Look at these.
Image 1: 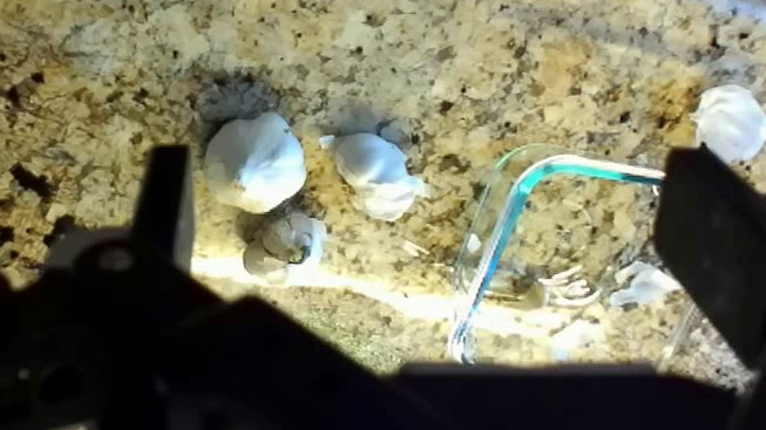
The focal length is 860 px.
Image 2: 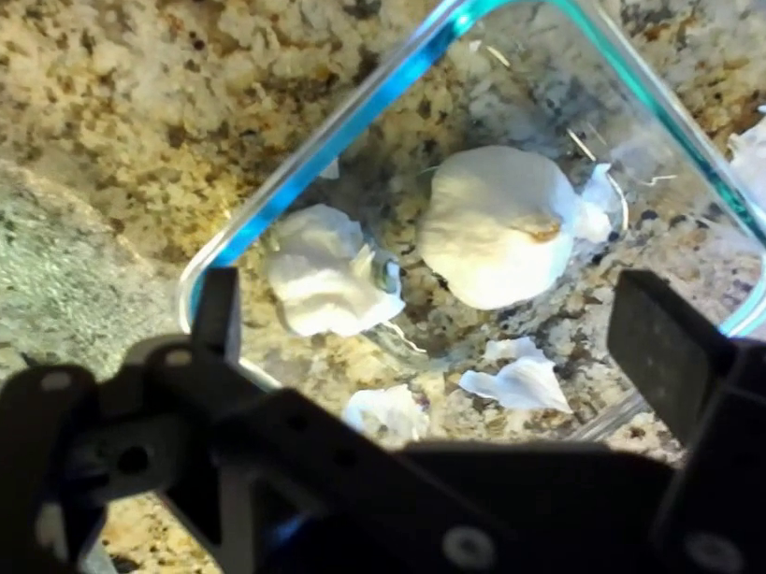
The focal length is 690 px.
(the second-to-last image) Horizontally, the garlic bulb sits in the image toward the left.
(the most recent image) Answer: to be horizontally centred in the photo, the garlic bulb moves left.
